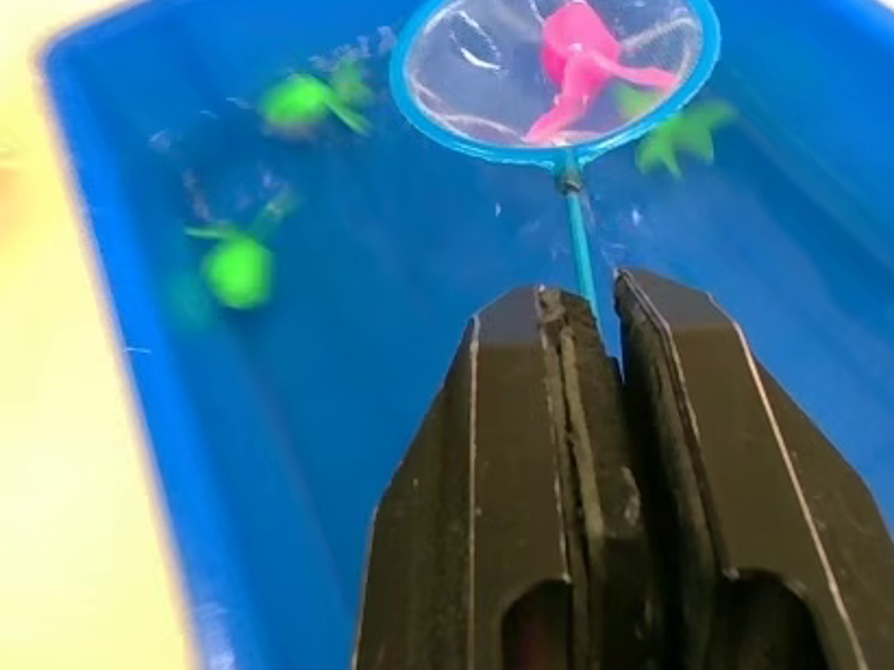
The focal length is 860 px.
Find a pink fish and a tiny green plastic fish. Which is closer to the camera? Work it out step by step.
Pink fish: pixel (581, 51), depth ≈ 18.9 cm
Tiny green plastic fish: pixel (301, 101), depth ≈ 30.4 cm
Comparison: 18.9 < 30.4
Closer to the camera: pink fish
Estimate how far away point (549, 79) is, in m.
0.188
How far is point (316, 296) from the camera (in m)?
0.259
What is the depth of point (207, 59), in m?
0.293
